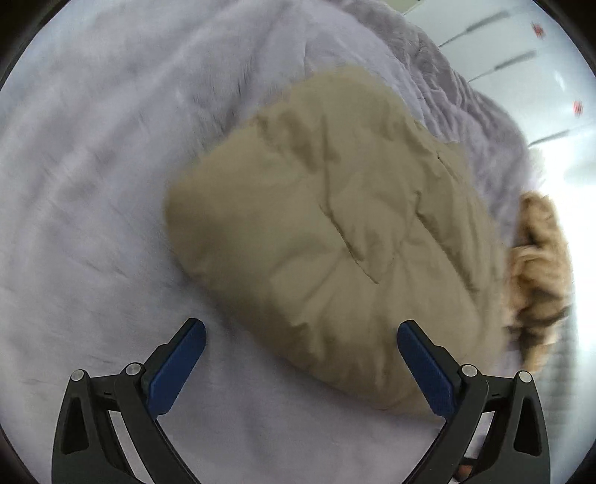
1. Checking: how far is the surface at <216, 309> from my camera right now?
~13.1 cm
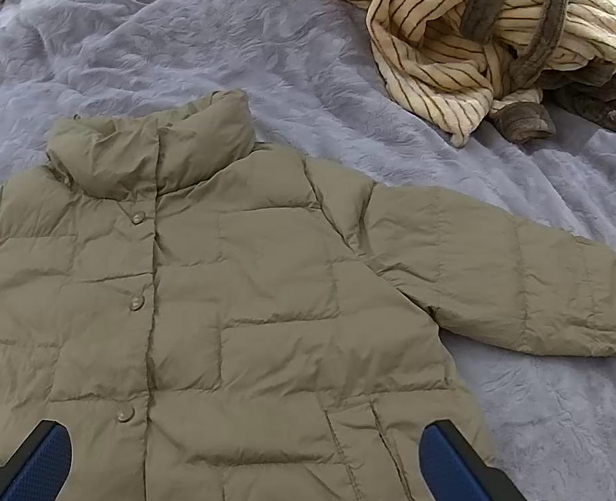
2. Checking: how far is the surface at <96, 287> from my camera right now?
~31.8 cm
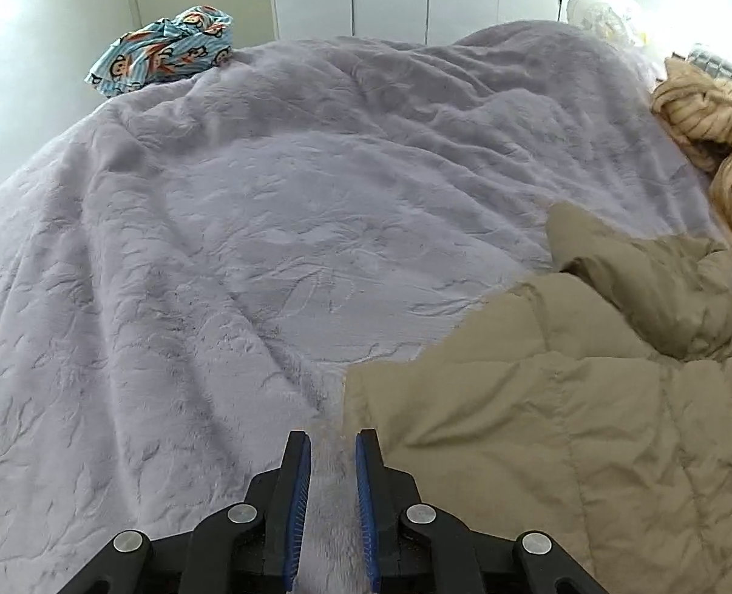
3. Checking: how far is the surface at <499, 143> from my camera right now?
~43.1 cm
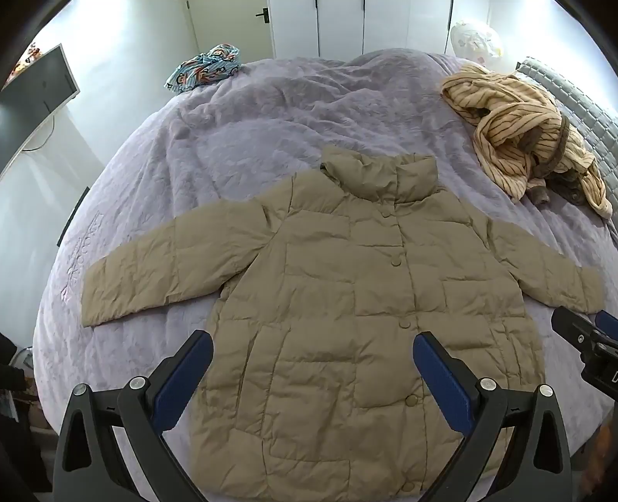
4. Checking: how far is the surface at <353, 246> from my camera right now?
~32.7 cm
